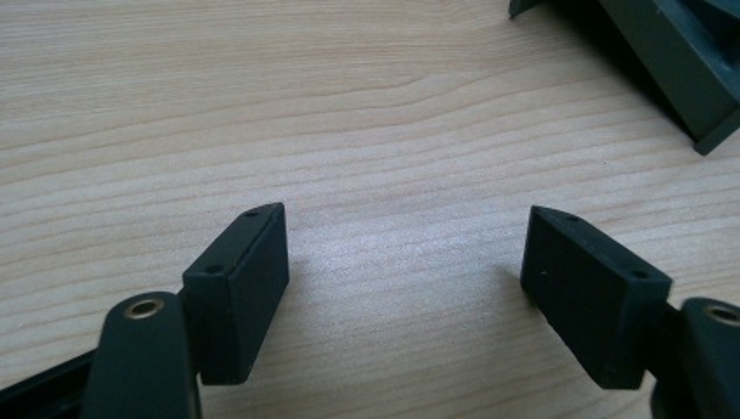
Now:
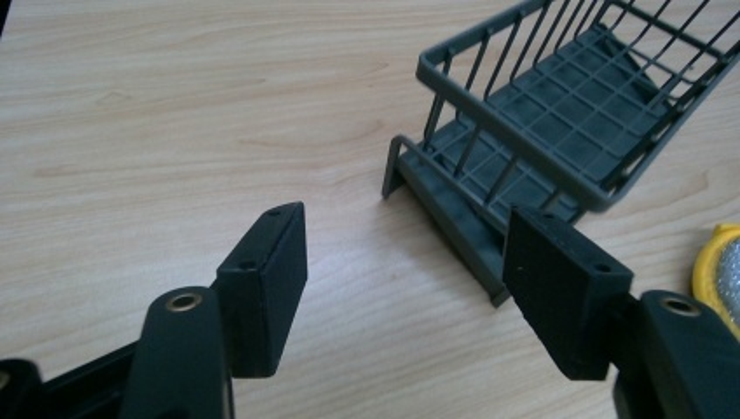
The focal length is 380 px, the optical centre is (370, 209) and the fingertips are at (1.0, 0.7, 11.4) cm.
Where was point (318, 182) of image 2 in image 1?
[416, 0]
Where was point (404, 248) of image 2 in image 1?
[544, 74]
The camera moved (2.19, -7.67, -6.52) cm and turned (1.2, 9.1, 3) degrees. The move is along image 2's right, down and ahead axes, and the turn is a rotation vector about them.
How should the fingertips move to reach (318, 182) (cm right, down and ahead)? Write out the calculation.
Same point in image 1: (416, 0)
Lens distortion: small
Without the rotation = (416, 0) rotated by (-1.2, -9.1, -3) degrees = (345, 11)
Disparity in y = 11 - 182 = -171 px
Pixels from centre = 11 - 209 = -198 px
Depth = (focal length · move down - pixels from centre · move ahead) / disparity = (380 · (-7.67) - (-198) · (-6.52)) / (-171) = (-2914.6 - 1290.96) / (-171) = -4205.56 / (-171) = 24.6 cm
Right of the camera = (x - centre x) · depth / focal length = (318 - 370) · 24.6 / 380 = -3.4 cm
Down from the camera = (y - centre y) · depth / focal length = (182 - 209) · 24.6 / 380 = -1.7 cm
From the fingertips = (right, down, depth) - fingertips = (-3.4, -1.7, 24.6) - (1.0, 0.7, 11.4) = (-4.4, -2.4, 13.2) cm
Between the fingers? no
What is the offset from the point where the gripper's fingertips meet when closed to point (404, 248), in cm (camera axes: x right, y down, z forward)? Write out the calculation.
Same point in image 1: (544, 74)
Lens distortion: small
Without the rotation = (544, 74) rotated by (-1.2, -9.1, -3) degrees = (468, 83)
Disparity in y = 83 - 248 = -165 px
Pixels from centre = 83 - 209 = -126 px
Depth = (focal length · move down - pixels from centre · move ahead) / disparity = (380 · (-7.67) - (-126) · (-6.52)) / (-165) = (-2914.6 - 821.52) / (-165) = -3736.12 / (-165) = 22.6 cm
Right of the camera = (x - centre x) · depth / focal length = (404 - 370) · 22.6 / 380 = 2.0 cm
Down from the camera = (y - centre y) · depth / focal length = (248 - 209) · 22.6 / 380 = 2.3 cm
From the fingertips = (right, down, depth) - fingertips = (2.0, 2.3, 22.6) - (1.0, 0.7, 11.4) = (1.0, 1.6, 11.2) cm
Between the fingers? no
